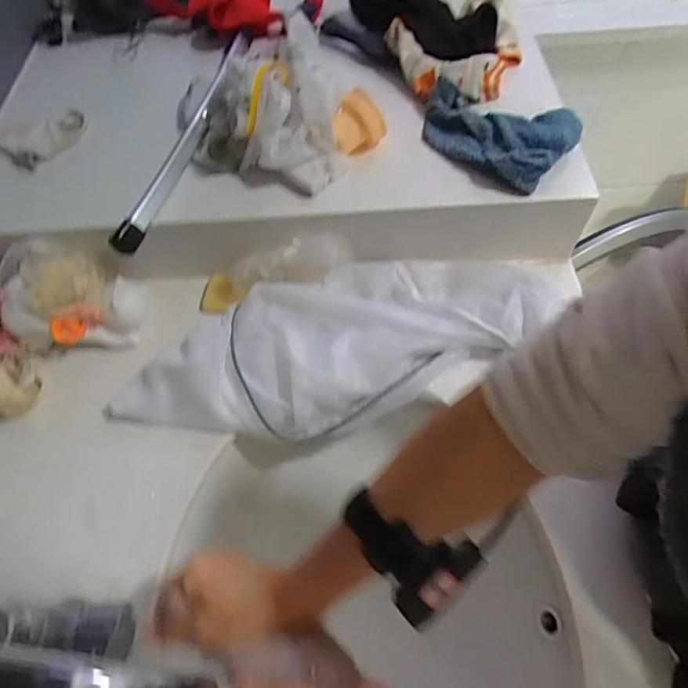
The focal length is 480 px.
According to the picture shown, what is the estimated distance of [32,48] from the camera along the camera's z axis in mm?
671

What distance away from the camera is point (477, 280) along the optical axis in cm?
54.9

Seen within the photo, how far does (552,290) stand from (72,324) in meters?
0.509

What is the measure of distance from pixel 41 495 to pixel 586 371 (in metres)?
0.471

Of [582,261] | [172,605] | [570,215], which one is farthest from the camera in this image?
[582,261]

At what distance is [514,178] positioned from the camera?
500 mm

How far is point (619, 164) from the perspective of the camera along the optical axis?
1.319m

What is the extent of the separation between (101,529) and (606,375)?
443 mm

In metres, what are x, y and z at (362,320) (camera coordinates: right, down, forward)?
(0.019, -0.025, 0.499)

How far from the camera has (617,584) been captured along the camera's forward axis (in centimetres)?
40.8

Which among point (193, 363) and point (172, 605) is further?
point (193, 363)

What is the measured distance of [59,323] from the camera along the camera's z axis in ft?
1.669

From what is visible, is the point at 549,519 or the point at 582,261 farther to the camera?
the point at 582,261

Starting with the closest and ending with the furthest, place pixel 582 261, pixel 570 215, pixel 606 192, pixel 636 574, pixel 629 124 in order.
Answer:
pixel 636 574 < pixel 570 215 < pixel 582 261 < pixel 629 124 < pixel 606 192

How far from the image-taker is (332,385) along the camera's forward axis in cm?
48.6

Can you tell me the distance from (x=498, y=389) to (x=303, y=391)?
0.233 m

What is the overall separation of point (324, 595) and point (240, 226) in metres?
0.364

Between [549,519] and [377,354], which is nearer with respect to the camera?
[549,519]

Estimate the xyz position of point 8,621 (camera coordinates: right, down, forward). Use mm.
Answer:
(-234, 193, 336)

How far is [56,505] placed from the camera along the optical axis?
1.472ft

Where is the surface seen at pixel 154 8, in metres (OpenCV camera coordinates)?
(-0.274, -0.486, 0.699)

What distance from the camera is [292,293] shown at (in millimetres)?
507

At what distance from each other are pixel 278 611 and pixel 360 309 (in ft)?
0.925
